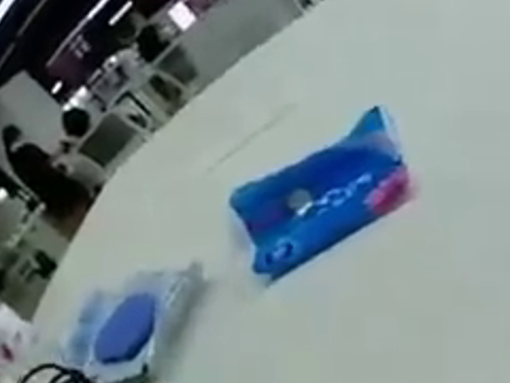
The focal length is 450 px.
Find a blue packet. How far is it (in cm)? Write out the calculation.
Pixel: (321, 192)
Edges: (248, 239), (400, 149)
Span in pixels = √((400 - 248)² + (239 - 149)²) = 177 px
Physical span ≈ 12.9 cm
Depth = focal length · physical span / span in pixels = 450 · 12.9 / 177 = 32.8 cm
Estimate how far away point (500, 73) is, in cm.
29.4
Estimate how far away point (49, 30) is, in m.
4.474
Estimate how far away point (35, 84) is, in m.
4.835
